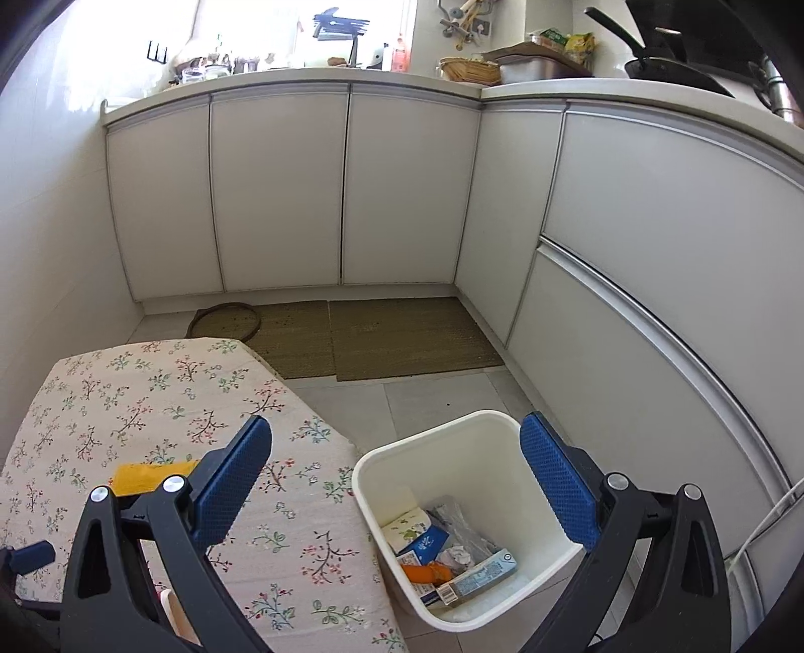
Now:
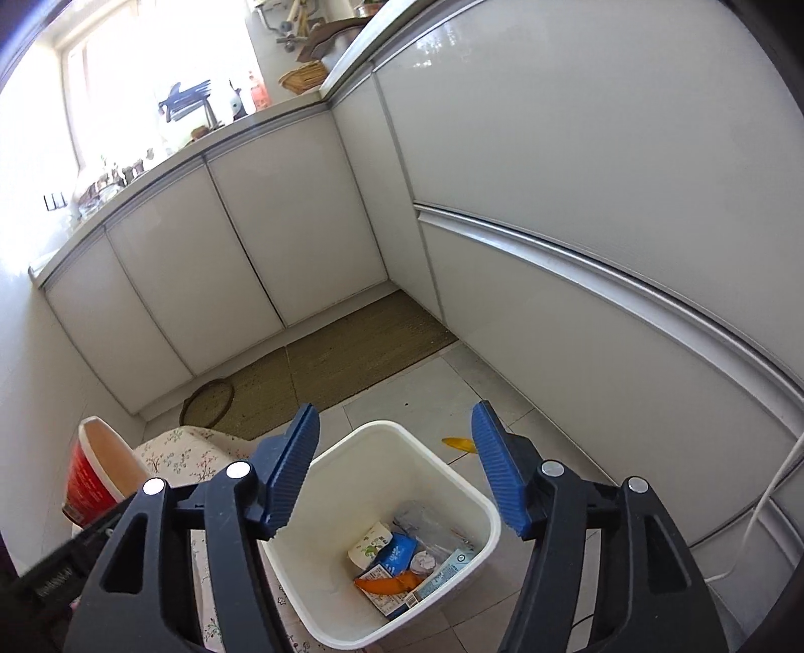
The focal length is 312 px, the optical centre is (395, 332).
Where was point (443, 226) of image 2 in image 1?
[562, 266]
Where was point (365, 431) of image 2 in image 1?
[482, 415]
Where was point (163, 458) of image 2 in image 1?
[203, 367]
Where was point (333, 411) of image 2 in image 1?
[372, 385]
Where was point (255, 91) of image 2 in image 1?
[398, 54]
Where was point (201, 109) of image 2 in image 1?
[349, 43]
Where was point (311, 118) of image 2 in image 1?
[460, 109]
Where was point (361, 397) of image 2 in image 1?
[403, 381]
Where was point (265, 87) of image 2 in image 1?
[409, 55]
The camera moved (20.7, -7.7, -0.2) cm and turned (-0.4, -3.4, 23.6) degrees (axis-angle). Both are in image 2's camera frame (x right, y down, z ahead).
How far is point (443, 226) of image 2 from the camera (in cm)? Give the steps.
Same point in image 1: (562, 266)
Lens distortion: too large to triangulate
Depth by eye ≈ 54.3 cm
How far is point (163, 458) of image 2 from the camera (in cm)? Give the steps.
Same point in image 1: (203, 367)
Lens distortion: too large to triangulate
Depth by eye ≈ 41.4 cm
